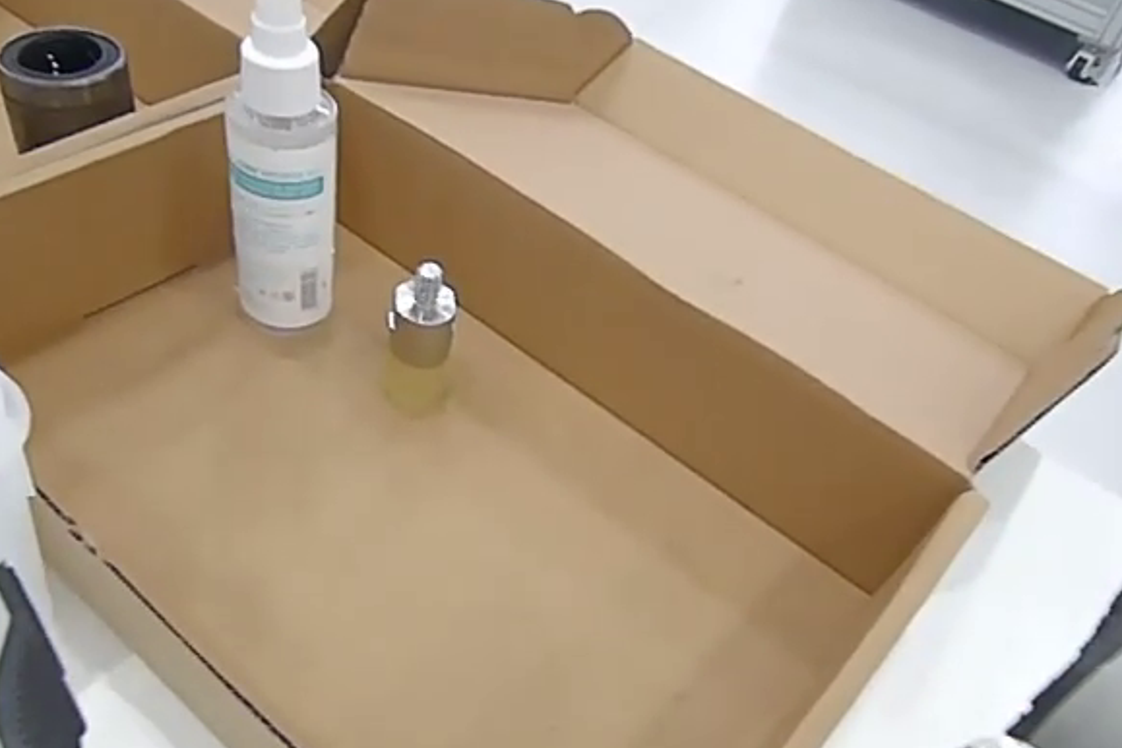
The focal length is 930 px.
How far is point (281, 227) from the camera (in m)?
0.350
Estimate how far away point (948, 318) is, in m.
0.477
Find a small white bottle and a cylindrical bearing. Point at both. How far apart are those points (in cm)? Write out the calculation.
Small white bottle: at (283, 128), depth ≈ 32.3 cm
Cylindrical bearing: at (68, 78), depth ≈ 36.3 cm
Difference across the image ≈ 10.3 cm
Depth difference = 36.3 - 32.3 = 4.0 cm
Total distance = √(difference across the image² + depth difference²) = √(10.3² + 4.0²) = 11.0 cm
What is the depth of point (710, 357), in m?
0.349
